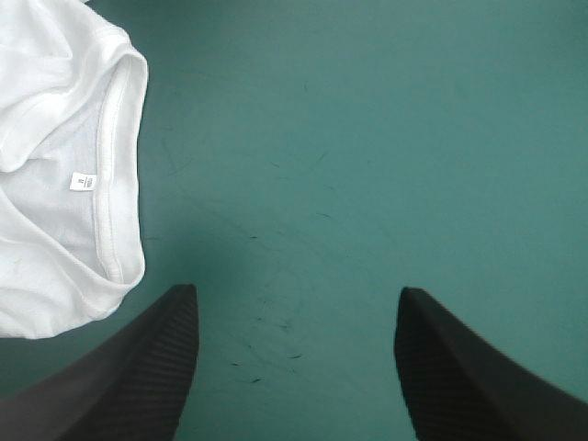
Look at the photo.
left or right of the jaws: the small white label
left

What is the distance that the fingertips are from the white T-shirt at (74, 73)?
25.6 centimetres

